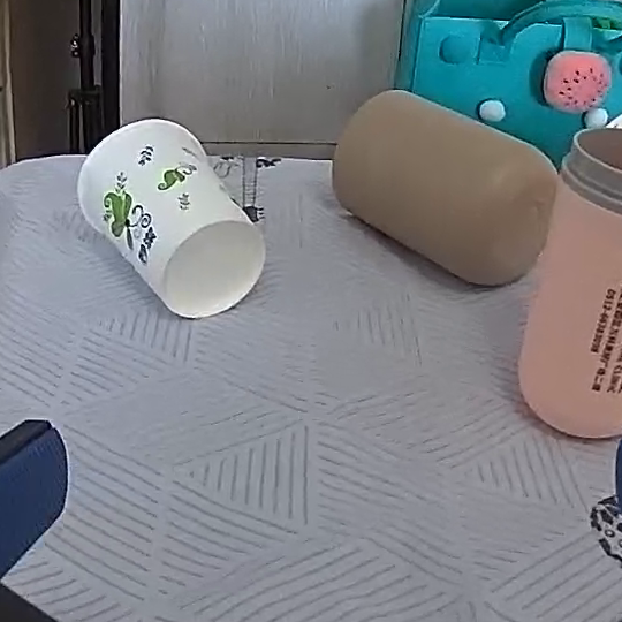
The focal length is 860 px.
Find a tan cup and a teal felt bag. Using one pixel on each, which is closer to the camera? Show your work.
Tan cup: pixel (442, 202), depth: about 41.6 cm
Teal felt bag: pixel (536, 52), depth: about 87.6 cm
Depths: 41.6 < 87.6
Closer: tan cup
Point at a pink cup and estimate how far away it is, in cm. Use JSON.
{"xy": [614, 286], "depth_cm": 29.2}
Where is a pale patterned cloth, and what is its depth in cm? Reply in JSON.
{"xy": [321, 417], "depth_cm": 33.3}
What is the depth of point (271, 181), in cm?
52.3
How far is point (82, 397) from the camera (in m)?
0.329
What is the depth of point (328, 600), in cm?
24.9
